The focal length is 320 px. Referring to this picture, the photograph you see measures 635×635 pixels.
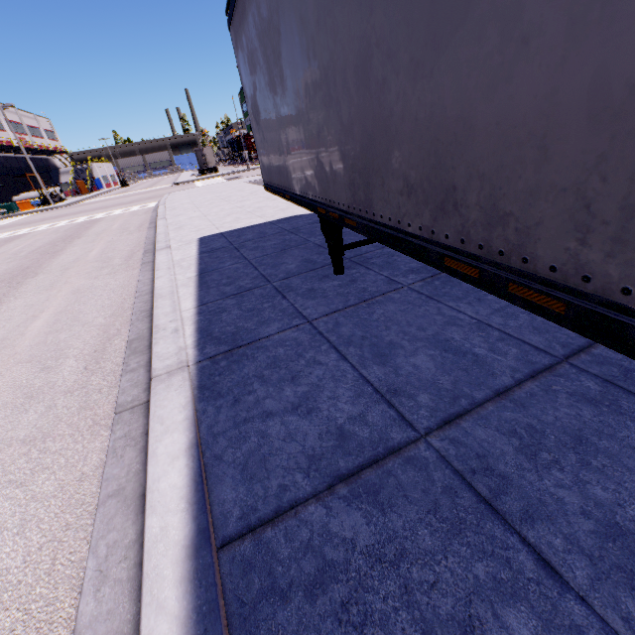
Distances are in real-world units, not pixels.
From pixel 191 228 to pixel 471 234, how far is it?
913 centimetres

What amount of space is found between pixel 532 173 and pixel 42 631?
9.96 feet

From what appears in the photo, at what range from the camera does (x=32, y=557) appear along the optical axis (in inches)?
75.5

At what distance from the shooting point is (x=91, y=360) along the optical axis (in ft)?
12.8

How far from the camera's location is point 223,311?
12.9 feet

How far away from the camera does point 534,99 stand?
108 centimetres

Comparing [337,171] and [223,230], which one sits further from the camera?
[223,230]

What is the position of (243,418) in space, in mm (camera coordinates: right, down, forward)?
(-529, 721, 2273)

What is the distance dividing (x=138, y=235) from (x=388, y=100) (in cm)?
1167

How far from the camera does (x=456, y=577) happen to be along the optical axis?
4.25 feet

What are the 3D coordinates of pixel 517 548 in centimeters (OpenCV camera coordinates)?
(85, 98, 135)

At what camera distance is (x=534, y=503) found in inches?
58.7

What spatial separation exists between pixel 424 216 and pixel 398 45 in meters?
0.86

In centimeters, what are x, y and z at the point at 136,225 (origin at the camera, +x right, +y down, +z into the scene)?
(-767, -389, 1345)

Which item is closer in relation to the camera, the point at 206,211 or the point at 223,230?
the point at 223,230

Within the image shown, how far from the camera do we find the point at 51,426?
116 inches

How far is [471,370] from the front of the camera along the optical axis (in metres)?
2.32

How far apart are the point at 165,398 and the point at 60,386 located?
6.15 ft

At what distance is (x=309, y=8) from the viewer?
2451mm

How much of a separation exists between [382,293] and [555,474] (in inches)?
93.0

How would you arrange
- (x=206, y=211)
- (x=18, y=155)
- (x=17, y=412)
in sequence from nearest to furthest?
(x=17, y=412)
(x=206, y=211)
(x=18, y=155)

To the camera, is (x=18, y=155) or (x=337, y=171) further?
(x=18, y=155)

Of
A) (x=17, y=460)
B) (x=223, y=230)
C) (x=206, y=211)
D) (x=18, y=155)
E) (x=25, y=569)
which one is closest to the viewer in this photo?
(x=25, y=569)
